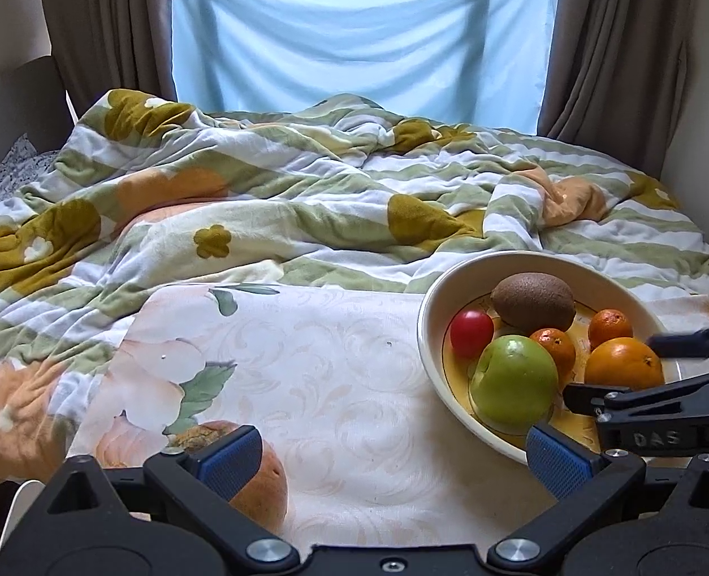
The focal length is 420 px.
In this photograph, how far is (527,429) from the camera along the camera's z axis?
0.712ft

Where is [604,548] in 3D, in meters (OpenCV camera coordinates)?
(0.040, 0.041, 0.050)

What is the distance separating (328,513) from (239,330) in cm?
15.2

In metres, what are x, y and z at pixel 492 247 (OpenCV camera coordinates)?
(0.193, -0.060, 0.572)

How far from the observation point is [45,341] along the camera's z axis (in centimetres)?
54.9

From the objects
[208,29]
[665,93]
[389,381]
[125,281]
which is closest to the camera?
[389,381]

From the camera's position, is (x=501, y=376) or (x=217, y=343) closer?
(x=501, y=376)

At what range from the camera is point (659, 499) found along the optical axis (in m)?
0.071

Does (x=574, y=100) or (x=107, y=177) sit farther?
(x=574, y=100)

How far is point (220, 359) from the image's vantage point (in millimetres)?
283

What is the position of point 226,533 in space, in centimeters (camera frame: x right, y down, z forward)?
(-2.4, 4.2, 6.3)

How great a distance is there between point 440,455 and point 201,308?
0.701 feet

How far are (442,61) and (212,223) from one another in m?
1.000

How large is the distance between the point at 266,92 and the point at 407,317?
4.285 feet

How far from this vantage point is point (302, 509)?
20.2 cm

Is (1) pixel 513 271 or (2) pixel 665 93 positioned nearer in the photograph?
(1) pixel 513 271

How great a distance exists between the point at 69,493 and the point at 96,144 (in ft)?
3.351

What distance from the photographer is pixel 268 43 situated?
1.237 metres

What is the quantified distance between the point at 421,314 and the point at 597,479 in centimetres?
19.2

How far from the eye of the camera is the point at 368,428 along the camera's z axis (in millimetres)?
240

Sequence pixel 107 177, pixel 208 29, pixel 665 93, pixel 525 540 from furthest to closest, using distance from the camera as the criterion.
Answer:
pixel 208 29, pixel 665 93, pixel 107 177, pixel 525 540

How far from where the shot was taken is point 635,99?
1.041 metres

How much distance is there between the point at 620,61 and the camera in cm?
98.3
